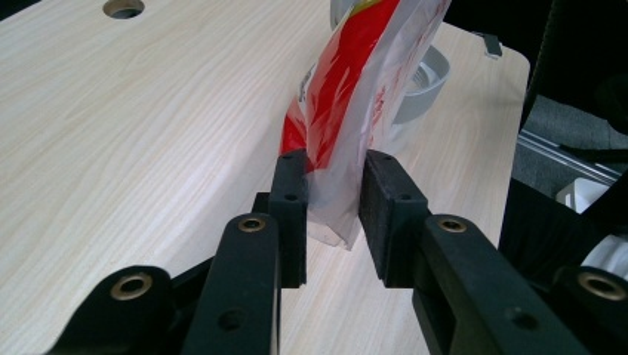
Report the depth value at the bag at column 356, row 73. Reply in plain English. The distance between the lens and the bag at column 356, row 73 is 3.8 in.
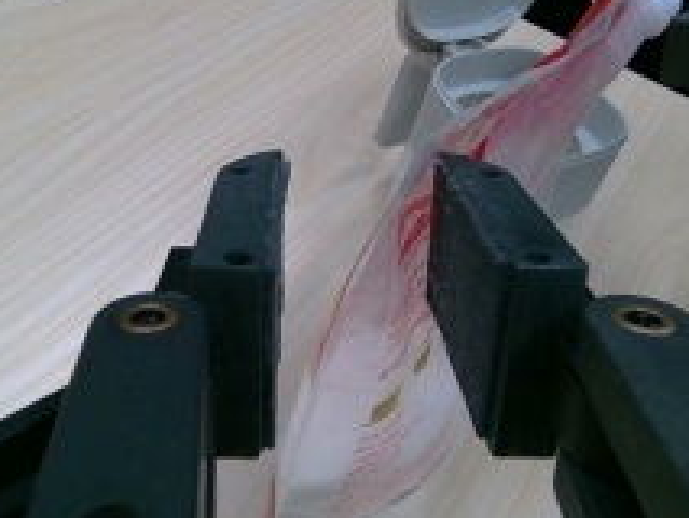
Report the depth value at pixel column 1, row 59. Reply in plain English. The distance between the lens and pixel column 1, row 59 is 15.9 in.
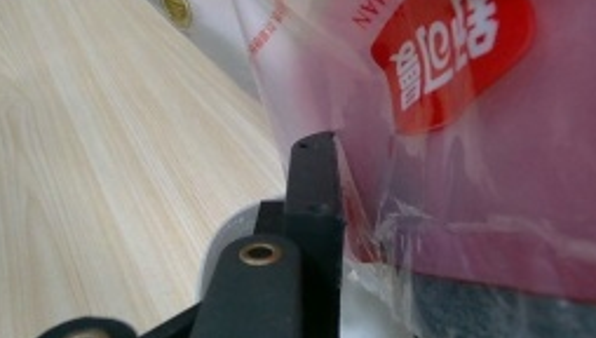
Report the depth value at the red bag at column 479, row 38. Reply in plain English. The distance between the lens and the red bag at column 479, row 38 is 2.6 in.
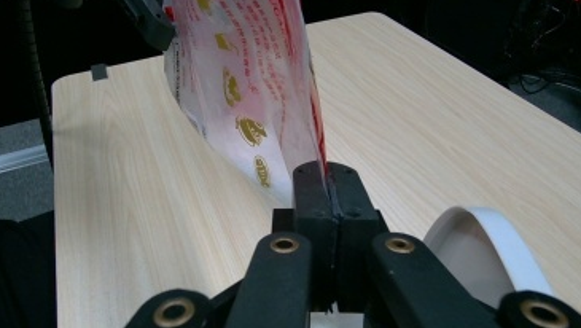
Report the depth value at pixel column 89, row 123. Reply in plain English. The distance between the lens and pixel column 89, row 123 is 17.5 in.
